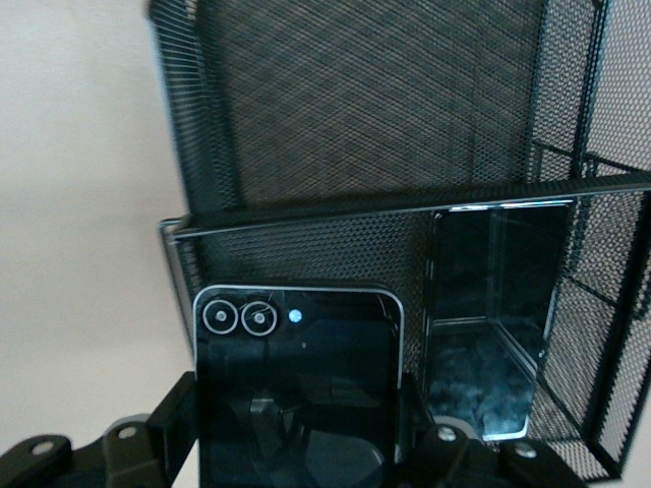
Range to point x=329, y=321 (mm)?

139mm

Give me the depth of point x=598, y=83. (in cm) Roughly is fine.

24cm

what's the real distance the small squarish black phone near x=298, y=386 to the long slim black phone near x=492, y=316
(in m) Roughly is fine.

0.12m

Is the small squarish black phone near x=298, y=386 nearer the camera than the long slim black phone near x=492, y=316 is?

yes

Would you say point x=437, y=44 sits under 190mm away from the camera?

no

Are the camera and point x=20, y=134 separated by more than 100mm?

yes

